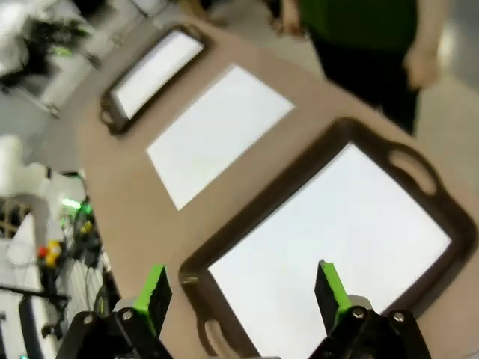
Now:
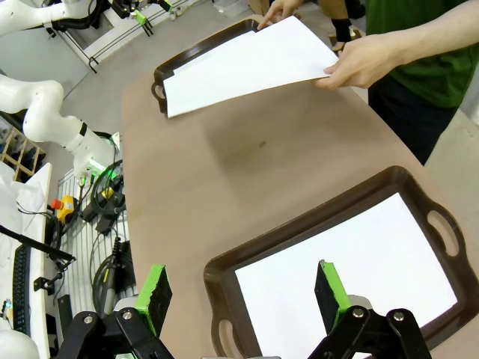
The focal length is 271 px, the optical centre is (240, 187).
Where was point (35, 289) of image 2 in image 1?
[44, 337]
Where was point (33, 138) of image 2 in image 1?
[3, 193]
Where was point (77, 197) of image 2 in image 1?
[62, 240]
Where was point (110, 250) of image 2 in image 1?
[101, 281]
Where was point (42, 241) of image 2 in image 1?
[40, 290]
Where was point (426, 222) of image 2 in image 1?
[390, 164]
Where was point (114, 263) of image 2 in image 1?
[106, 292]
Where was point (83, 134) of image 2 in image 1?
[49, 178]
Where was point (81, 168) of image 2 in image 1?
[58, 211]
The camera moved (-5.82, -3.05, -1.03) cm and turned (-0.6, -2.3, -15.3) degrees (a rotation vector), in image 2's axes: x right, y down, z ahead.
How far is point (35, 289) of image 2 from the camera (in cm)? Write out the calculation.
In image 1: (44, 337)
Lens distortion: too large to triangulate
Depth by eye ~ 72.5 cm
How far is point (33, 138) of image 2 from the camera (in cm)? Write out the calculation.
In image 1: (3, 193)
Lens distortion: too large to triangulate
Depth by eye ~ 66.4 cm
